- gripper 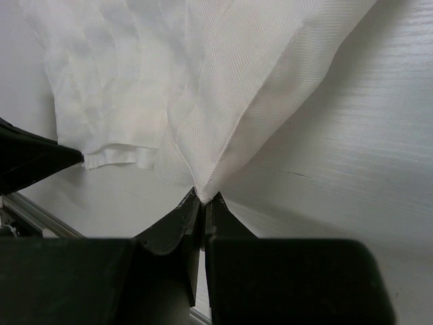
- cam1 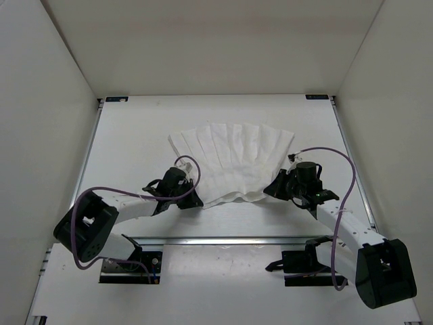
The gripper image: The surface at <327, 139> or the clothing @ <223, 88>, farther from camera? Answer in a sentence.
The surface at <327, 139> sits farther back.
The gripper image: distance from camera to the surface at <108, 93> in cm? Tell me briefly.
25.1 cm from the camera.
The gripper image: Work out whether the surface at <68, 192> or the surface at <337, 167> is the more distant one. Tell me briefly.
Looks like the surface at <68, 192>.
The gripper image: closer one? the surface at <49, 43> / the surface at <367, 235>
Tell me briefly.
The surface at <367, 235>, I think.
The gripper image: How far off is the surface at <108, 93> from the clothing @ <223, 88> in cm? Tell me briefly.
Around 16.2 cm.
